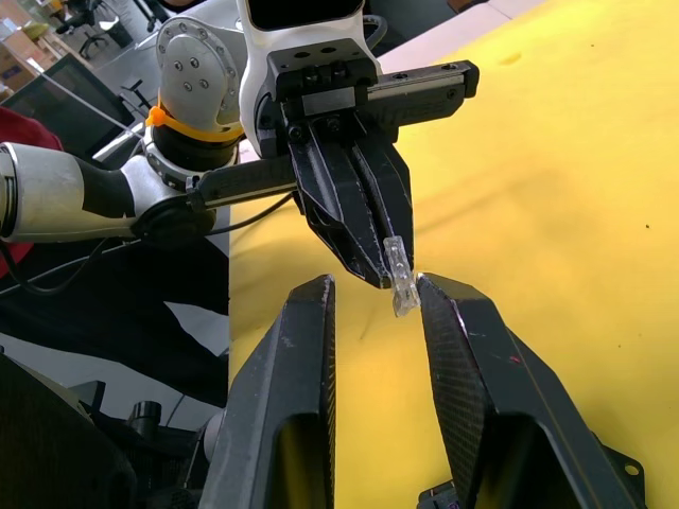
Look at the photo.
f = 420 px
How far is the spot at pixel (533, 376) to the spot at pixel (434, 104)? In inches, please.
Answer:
~5.0 inches
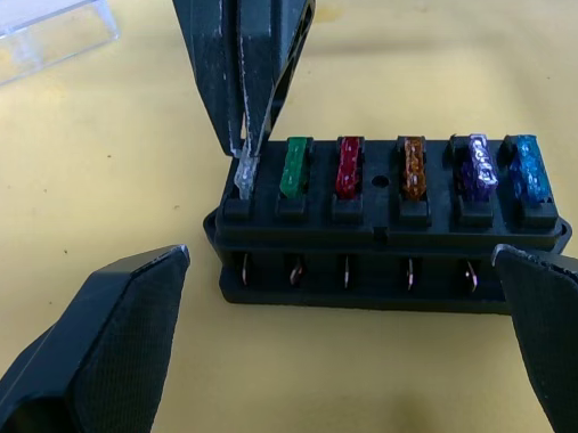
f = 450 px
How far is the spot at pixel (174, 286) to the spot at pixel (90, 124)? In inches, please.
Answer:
~5.1 inches
